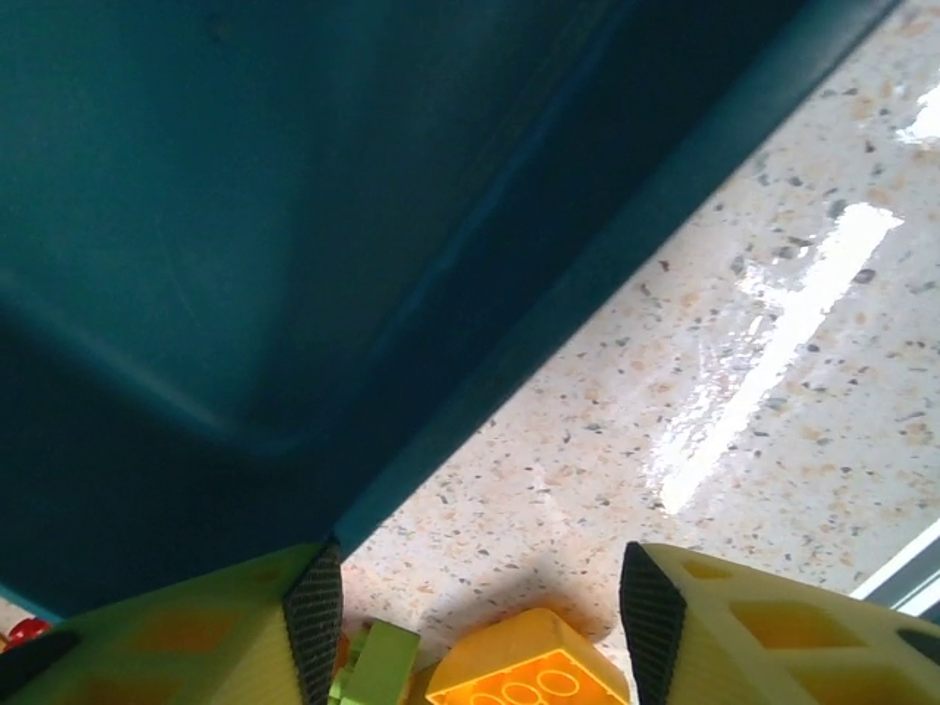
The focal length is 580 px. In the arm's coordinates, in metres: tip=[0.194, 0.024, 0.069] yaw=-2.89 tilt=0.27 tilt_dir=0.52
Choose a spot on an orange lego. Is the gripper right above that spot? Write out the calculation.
Orange lego: pixel (526, 660)
Going straight down, the gripper lands at: (542, 373)
Error right in the image ≈ 0.004 m
Error up in the image ≈ -0.090 m
Image right, in the arm's axes = (cos(yaw), sin(yaw)) = (cos(-2.89), sin(-2.89)) = (-0.969, -0.249)
Image up, in the arm's axes = (-sin(yaw), cos(yaw)) = (0.249, -0.969)
Move = error right × image right + error up × image up = 0.004 × (-0.969, -0.249) + (-0.090) × (0.249, -0.969) = (-0.026, 0.086) m
Goal = tip + move = (0.194, 0.024) + (-0.026, 0.086) = (0.168, 0.110) m
Length of the move = √((-0.026)² + 0.086²) = 0.090 m
Lined up (within 0.02 m)? 0.090 ≥ 0.02, so no
